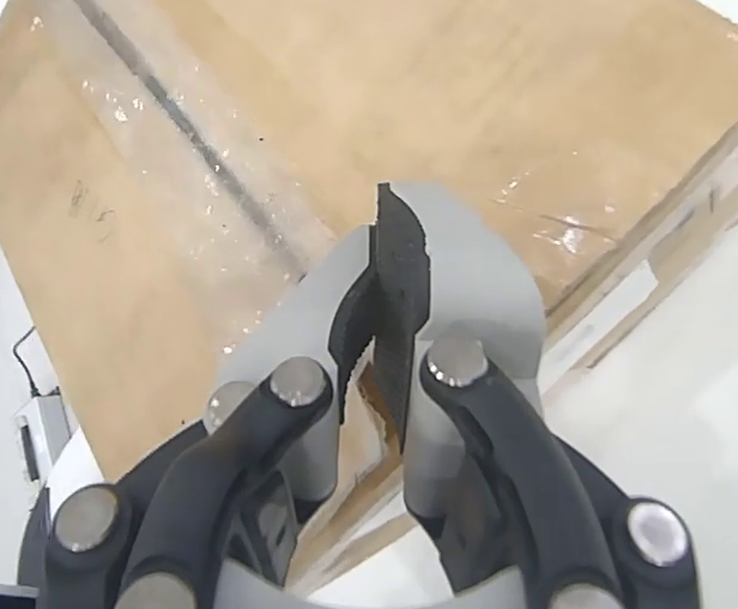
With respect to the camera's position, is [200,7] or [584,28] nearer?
[584,28]

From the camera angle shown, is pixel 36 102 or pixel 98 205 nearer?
pixel 98 205

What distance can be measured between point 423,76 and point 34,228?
0.659 feet

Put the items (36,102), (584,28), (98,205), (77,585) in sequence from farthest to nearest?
1. (36,102)
2. (98,205)
3. (584,28)
4. (77,585)

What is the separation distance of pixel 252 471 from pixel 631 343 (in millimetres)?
245

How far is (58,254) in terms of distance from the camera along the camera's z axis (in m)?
0.25

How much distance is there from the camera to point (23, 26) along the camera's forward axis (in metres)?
0.28

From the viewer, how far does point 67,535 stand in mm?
73

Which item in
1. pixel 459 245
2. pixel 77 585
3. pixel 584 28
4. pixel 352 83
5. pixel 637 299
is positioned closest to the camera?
pixel 77 585

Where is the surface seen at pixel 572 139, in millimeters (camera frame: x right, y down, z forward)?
(49, -40, 137)

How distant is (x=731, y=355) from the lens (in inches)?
10.03

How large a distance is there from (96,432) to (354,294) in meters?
0.17

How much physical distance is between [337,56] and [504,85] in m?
0.06

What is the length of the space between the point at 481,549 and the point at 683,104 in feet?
0.34

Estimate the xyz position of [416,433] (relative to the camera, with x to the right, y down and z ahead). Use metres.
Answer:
(0.006, 0.020, 0.091)

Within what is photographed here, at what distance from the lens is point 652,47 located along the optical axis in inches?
5.02

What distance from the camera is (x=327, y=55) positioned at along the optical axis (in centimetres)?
18.0

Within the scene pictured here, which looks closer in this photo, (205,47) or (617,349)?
(205,47)

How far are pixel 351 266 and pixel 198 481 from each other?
0.170ft

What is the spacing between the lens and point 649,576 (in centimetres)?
6.8

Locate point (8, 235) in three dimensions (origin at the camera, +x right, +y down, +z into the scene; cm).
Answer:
(-17.6, -3.3, 27.7)

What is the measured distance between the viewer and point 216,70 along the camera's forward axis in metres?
0.21

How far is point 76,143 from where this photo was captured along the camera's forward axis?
0.25m
